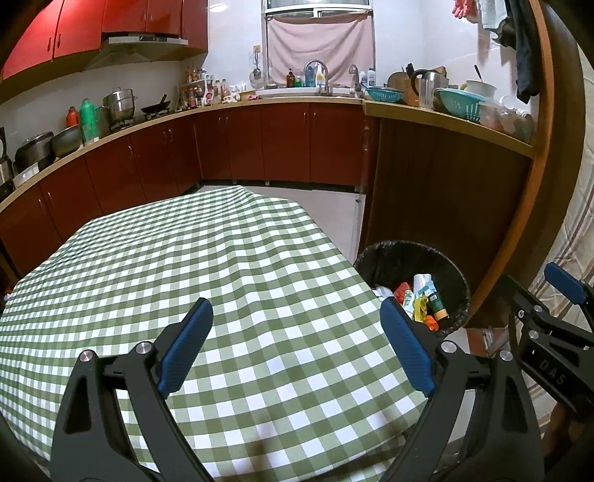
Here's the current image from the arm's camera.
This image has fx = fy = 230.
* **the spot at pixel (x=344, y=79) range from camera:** 177.3 cm
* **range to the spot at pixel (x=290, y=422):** 14.5 cm
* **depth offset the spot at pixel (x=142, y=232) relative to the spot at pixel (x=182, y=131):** -120.5 cm
